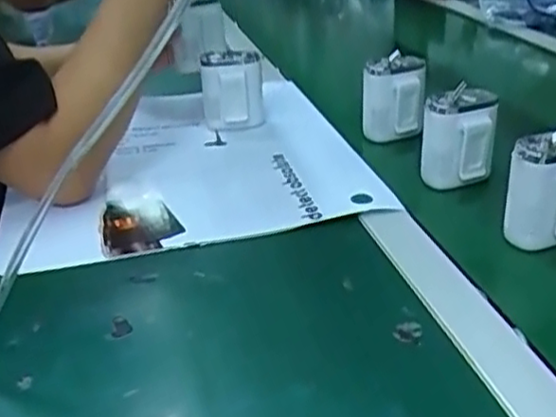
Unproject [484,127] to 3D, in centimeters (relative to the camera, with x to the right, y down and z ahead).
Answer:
(18.1, -7.1, 60.6)

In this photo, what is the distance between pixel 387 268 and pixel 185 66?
367mm

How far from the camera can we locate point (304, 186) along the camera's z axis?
0.64 meters

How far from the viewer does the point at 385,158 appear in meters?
0.74

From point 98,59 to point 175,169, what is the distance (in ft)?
0.48

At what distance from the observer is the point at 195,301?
48.8cm

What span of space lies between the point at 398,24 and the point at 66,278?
1087 millimetres

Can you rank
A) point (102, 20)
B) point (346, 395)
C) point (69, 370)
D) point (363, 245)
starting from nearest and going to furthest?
1. point (346, 395)
2. point (69, 370)
3. point (363, 245)
4. point (102, 20)

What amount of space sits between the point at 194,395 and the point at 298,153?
33.7 cm

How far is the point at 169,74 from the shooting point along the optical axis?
0.82m

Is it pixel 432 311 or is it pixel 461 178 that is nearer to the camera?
pixel 432 311

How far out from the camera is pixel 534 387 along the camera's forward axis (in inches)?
15.98

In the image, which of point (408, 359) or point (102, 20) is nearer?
point (408, 359)

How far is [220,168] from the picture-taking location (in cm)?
78.5

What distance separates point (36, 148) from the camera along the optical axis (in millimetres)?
602

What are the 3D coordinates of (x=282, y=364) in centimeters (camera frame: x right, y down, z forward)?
(0.3, 9.6, 42.4)

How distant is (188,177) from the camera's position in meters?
0.76

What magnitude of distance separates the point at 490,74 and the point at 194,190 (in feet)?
2.12

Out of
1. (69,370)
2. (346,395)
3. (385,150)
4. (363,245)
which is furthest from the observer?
(385,150)

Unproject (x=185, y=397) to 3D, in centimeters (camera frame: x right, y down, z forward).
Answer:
(-5.5, 11.2, 41.0)

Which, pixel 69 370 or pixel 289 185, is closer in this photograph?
pixel 69 370

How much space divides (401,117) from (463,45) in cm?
75.8

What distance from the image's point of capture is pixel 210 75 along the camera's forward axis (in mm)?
731
